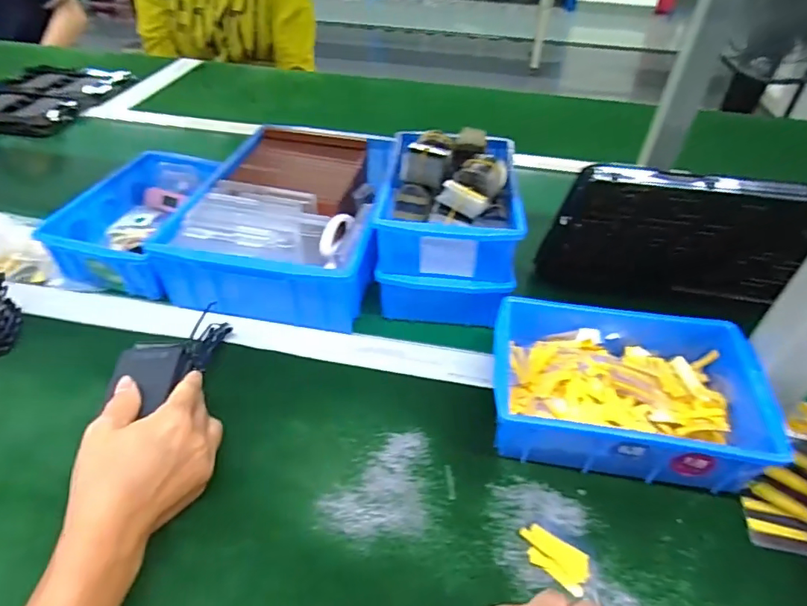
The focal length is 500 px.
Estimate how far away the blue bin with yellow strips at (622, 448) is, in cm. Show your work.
Endpoints: (492, 379), (784, 415)
True span ≈ 24.3 cm
Span in the image = √((784 - 492)² + (415 - 379)²) = 294 px
Distance from the camera = focal length × true span / span in the image = 500 × 24.3 / 294 = 41.3 cm
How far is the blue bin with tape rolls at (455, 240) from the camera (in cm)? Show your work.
Endpoints: (375, 220), (527, 221)
True span ≈ 15.4 cm
Span in the image = √((527 - 375)² + (221 - 220)²) = 152 px
Distance from the camera = focal length × true span / span in the image = 500 × 15.4 / 152 = 50.7 cm
